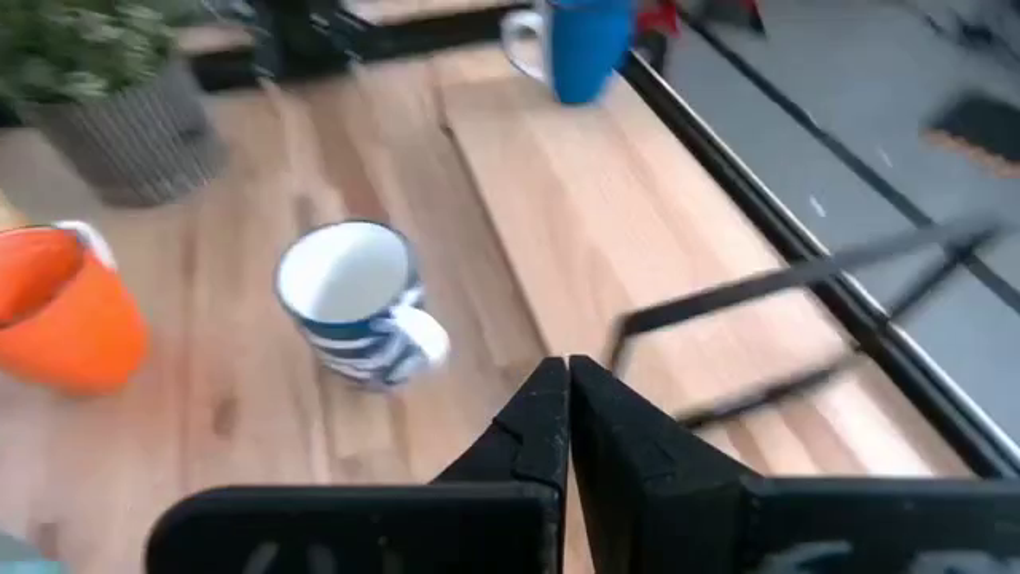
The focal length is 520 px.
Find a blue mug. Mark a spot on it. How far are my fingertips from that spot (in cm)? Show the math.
Where the fingertips would meet: at (570, 377), depth ~ 10.9 cm
Blue mug: at (348, 281), depth ~ 34.1 cm
Forward = object depth - fingertip depth = 34.1 - 10.9 = 23.2 cm
Right of the fingertips ~ -12.4 cm
Down from the fingertips ~ -2.3 cm
Total distance = sqrt(forward**2 + right**2 + down**2) = sqrt(23.2**2 + (-12.4)**2 + (-2.3)**2) = 26.4 cm
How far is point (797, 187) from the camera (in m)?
1.808
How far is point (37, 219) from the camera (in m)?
0.490
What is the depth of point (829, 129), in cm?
202.2
